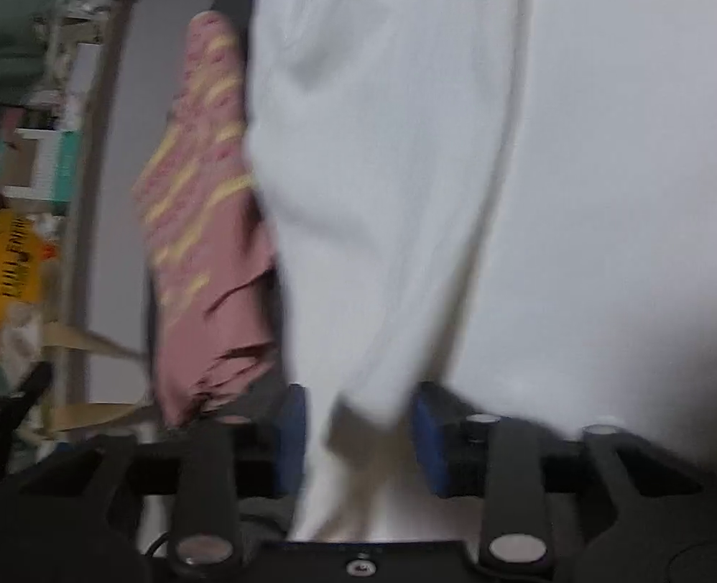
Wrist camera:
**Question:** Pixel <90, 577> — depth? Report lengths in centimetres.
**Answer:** 5.0 cm

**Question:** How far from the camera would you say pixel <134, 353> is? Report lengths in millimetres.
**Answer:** 775 mm

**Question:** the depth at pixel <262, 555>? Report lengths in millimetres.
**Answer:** 60 mm

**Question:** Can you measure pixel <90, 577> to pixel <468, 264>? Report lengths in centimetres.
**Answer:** 10.3 cm

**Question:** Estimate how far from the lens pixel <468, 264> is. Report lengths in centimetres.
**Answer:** 12.6 cm

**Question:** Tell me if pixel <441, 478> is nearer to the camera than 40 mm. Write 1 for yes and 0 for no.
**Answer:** 0

